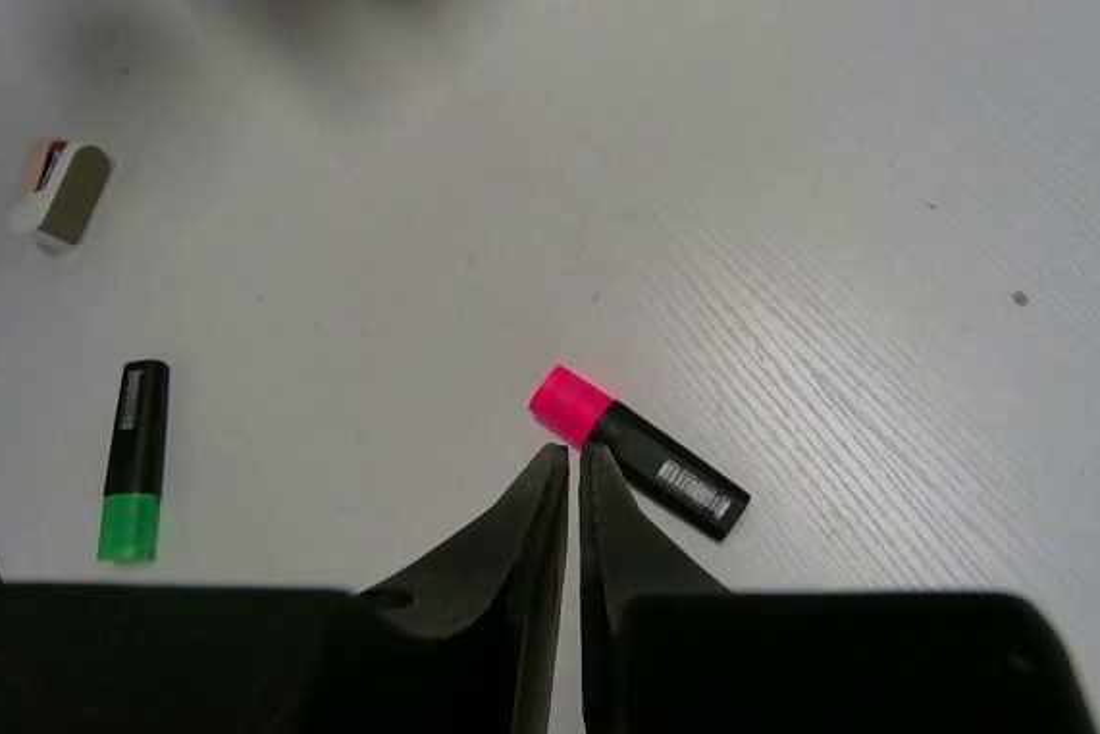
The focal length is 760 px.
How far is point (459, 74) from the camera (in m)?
0.415
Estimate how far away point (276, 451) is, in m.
0.383
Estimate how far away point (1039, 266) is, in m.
0.323
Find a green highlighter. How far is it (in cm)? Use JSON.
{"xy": [137, 444], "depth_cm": 38.7}
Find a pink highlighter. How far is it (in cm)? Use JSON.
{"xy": [582, 415], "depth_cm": 33.5}
